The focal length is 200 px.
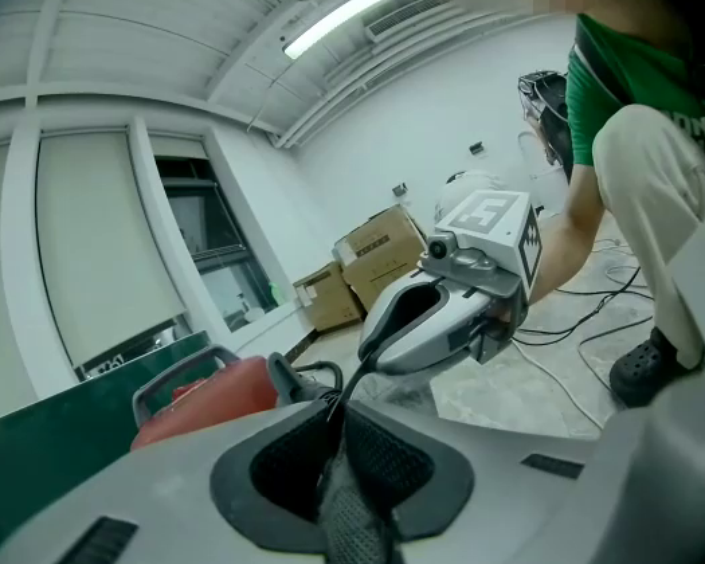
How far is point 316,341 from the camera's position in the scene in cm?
169.1

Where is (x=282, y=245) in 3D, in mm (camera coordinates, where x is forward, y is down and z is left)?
(1865, -364, 662)

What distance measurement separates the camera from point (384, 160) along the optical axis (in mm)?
2522

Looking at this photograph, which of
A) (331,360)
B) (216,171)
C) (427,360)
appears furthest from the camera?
(216,171)

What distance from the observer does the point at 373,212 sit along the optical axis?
2743 millimetres

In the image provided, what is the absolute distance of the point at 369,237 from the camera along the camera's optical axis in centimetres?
132.8

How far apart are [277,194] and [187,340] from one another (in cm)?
205.9

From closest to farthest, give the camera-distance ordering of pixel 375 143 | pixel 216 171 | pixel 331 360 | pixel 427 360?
1. pixel 427 360
2. pixel 331 360
3. pixel 216 171
4. pixel 375 143

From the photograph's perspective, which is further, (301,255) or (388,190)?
(388,190)

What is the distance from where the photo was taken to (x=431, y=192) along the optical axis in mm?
2448

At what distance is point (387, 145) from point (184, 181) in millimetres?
2392

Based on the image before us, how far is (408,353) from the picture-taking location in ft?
0.45

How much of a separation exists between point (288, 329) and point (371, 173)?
7.483 feet

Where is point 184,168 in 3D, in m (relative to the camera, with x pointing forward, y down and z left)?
(1.467, -1.161, 1.583)

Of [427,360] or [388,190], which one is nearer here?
[427,360]

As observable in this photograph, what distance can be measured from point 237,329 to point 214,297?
0.34 m

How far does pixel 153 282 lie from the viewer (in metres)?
0.93

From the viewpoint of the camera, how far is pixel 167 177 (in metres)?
1.27

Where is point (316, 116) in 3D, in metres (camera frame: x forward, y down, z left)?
(2.334, -2.259, 0.427)

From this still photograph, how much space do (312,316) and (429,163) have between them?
233.1 centimetres

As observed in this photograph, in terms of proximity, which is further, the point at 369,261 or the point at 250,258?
the point at 250,258

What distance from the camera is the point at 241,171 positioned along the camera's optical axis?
1.75 metres

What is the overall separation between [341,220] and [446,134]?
180.0 centimetres
